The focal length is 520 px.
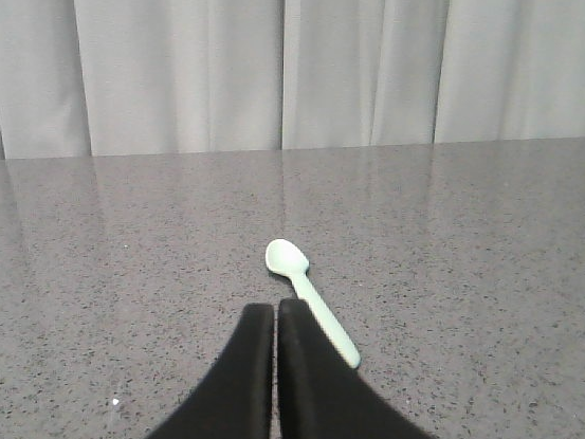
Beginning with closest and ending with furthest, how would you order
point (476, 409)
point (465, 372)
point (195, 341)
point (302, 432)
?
point (302, 432) → point (476, 409) → point (465, 372) → point (195, 341)

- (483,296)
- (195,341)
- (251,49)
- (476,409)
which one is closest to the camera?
(476,409)

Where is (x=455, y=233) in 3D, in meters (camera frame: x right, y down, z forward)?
(0.149, 0.013, 0.491)

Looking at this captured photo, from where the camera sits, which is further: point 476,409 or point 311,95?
point 311,95

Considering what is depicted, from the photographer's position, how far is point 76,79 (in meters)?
0.71

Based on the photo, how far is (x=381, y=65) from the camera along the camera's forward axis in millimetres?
745

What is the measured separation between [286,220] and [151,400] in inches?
10.30

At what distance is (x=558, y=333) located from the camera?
34.3 centimetres

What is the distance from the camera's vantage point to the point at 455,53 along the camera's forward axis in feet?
2.46

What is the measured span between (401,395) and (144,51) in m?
0.59

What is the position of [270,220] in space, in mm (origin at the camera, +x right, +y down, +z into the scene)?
(-22, 1, 518)

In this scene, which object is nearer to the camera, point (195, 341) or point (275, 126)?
point (195, 341)

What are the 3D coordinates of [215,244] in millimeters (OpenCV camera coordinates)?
(-69, 23, 467)

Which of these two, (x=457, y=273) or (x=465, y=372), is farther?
(x=457, y=273)

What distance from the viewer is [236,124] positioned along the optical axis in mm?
760

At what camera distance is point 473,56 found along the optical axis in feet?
2.47

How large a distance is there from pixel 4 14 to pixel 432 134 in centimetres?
61.1

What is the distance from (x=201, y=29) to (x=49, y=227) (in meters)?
0.35

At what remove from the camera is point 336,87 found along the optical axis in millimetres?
760

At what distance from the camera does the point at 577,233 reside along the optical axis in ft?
1.60

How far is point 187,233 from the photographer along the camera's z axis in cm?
49.1

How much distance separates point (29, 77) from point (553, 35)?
0.74 meters

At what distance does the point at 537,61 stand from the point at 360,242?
0.50 metres
